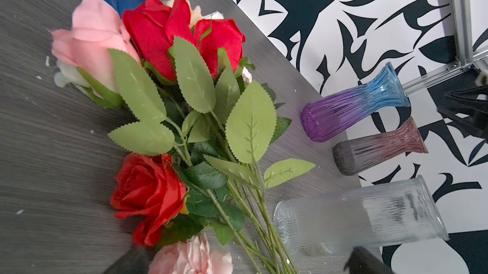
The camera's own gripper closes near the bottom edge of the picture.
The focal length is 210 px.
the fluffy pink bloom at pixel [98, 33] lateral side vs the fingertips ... left
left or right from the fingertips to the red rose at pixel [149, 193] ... left
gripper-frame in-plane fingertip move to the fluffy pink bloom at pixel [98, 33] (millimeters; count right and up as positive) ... [-90, 84]
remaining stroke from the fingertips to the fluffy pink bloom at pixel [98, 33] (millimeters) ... 86
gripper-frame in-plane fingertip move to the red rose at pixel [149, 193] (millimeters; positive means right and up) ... [-72, -21]
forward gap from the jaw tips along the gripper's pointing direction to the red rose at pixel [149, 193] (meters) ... 0.07
